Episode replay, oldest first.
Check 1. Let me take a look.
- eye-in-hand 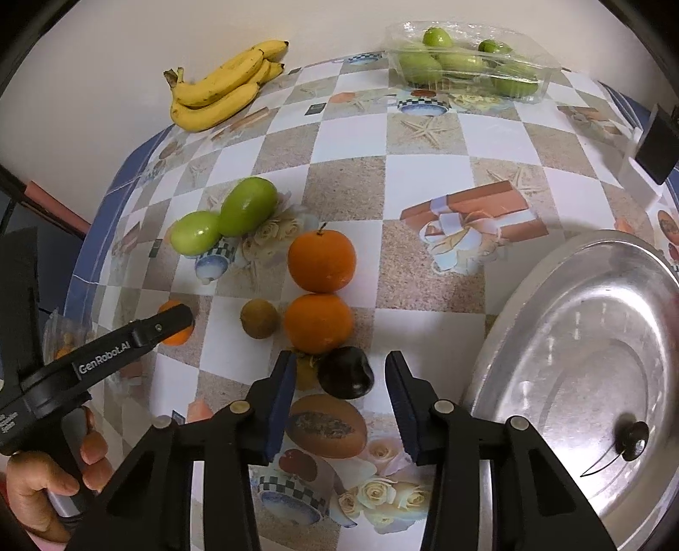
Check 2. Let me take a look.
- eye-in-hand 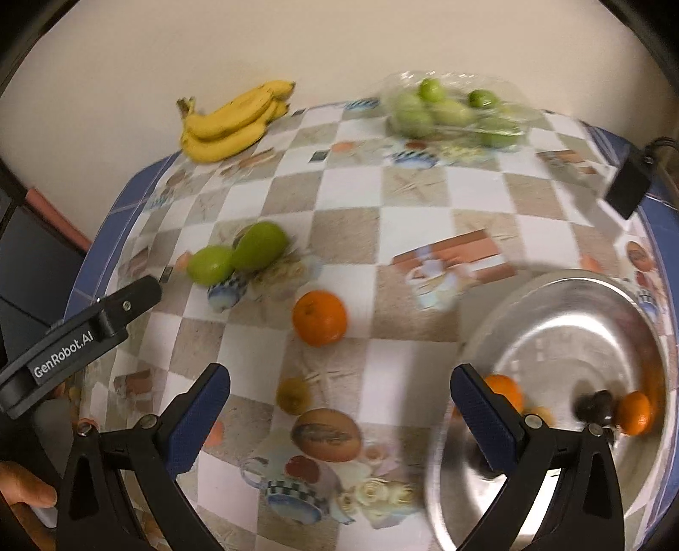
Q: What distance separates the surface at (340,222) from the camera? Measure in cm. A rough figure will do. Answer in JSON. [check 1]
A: {"value_cm": 18}
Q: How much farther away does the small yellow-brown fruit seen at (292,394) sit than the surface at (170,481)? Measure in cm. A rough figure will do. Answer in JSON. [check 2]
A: {"value_cm": 13}
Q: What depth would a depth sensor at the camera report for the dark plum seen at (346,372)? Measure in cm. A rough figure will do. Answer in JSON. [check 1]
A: {"value_cm": 12}
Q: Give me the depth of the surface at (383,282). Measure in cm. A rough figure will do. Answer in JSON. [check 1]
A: {"value_cm": 16}
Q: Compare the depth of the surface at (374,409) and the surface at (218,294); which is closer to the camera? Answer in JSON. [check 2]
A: {"value": "surface at (374,409)"}
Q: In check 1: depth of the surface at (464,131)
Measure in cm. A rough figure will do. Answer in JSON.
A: {"value_cm": 18}
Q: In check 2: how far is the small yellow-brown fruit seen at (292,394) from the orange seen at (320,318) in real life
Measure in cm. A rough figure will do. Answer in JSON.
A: {"value_cm": 6}
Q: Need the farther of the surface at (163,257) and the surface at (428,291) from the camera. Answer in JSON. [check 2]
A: {"value": "surface at (163,257)"}
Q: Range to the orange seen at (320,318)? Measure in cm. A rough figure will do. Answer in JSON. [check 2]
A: {"value_cm": 17}
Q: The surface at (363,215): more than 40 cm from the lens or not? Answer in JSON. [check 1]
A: {"value": false}
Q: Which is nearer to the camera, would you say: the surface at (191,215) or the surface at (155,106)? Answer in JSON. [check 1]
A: {"value": "surface at (191,215)"}
